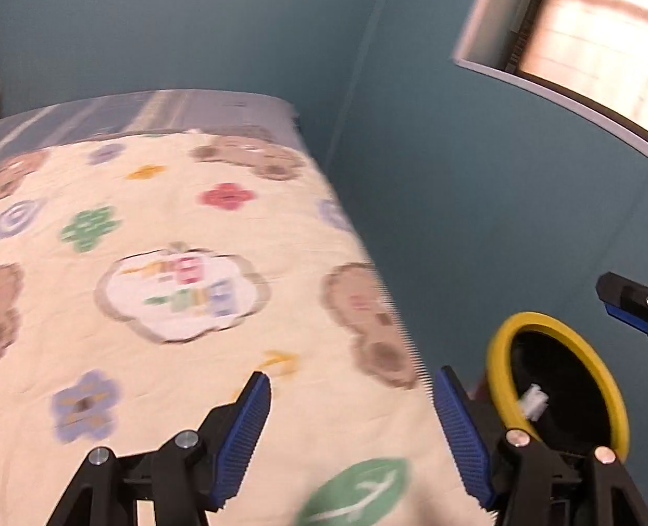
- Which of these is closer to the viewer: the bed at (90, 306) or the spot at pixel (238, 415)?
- The spot at pixel (238, 415).
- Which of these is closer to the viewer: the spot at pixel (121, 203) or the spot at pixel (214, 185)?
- The spot at pixel (121, 203).
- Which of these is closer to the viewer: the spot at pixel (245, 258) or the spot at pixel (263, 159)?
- The spot at pixel (245, 258).
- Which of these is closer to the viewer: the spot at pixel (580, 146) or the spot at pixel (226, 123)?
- The spot at pixel (580, 146).
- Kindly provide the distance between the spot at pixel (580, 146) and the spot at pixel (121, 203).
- 798 millimeters.
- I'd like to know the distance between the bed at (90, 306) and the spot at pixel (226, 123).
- 799 millimeters.
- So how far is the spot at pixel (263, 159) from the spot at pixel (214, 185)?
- 140 millimeters.
